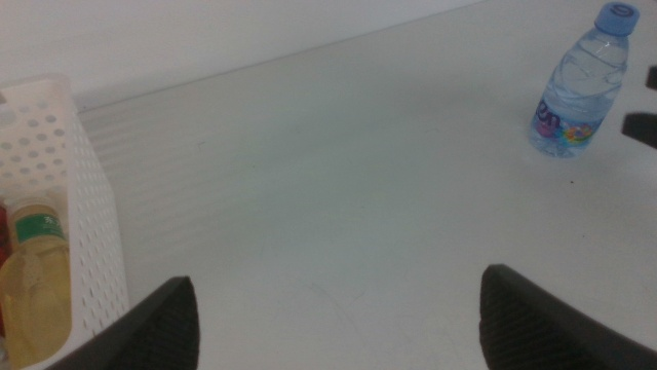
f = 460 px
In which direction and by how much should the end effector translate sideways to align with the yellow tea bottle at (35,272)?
left 23.0 cm
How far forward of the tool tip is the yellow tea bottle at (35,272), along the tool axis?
21.3 cm
